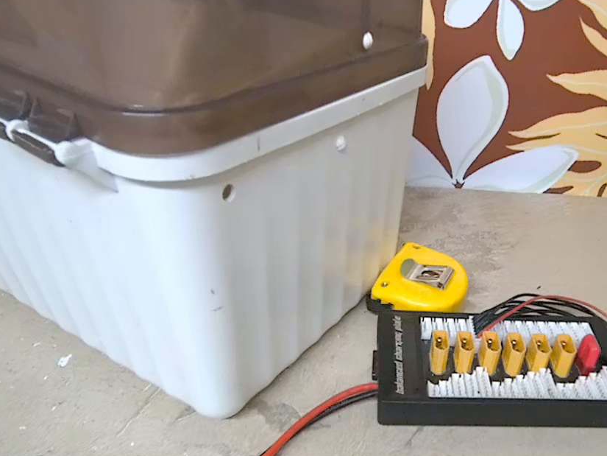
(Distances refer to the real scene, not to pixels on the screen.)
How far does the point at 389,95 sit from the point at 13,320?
0.249 m

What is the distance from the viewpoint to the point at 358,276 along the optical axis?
0.967 ft

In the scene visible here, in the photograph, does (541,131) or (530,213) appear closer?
(530,213)

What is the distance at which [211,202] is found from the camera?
18.1 cm

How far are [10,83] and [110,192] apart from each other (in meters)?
0.047

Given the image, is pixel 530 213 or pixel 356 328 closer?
pixel 356 328

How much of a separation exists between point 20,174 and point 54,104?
0.172 ft

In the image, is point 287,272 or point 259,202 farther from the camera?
point 287,272

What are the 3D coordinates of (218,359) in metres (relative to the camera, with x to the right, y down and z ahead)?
(-0.034, 0.053, 0.217)

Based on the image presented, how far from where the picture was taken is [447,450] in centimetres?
22.2

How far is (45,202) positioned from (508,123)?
1.229ft

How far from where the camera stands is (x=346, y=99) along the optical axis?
0.215m

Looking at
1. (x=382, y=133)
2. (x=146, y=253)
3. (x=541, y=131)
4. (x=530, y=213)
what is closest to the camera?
(x=146, y=253)

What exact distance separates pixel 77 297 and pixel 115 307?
3.1 cm

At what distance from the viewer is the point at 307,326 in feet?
0.867

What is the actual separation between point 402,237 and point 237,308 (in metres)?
0.210

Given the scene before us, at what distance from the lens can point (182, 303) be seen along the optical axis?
0.654ft

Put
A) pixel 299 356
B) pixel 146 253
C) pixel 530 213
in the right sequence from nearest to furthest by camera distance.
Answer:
pixel 146 253
pixel 299 356
pixel 530 213

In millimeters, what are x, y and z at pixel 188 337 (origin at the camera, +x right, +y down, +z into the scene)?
(-44, 42, 210)

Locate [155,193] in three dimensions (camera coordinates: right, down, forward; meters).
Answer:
(-0.045, -0.009, 0.175)

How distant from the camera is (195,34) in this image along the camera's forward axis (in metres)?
0.162

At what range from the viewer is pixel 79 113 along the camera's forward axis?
178 millimetres

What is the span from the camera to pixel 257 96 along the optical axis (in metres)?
0.182
